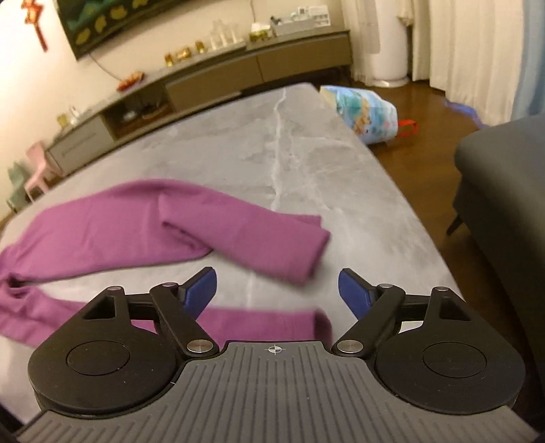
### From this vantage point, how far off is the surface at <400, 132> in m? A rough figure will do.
1.06

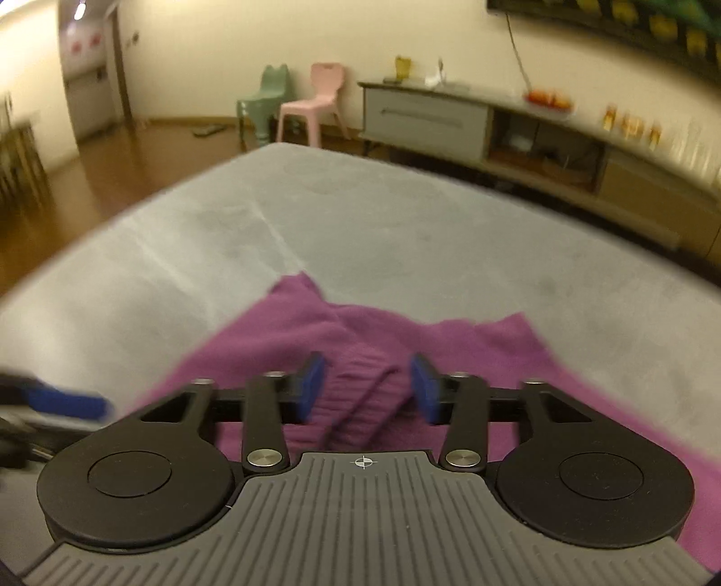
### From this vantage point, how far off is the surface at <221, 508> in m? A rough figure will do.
0.05

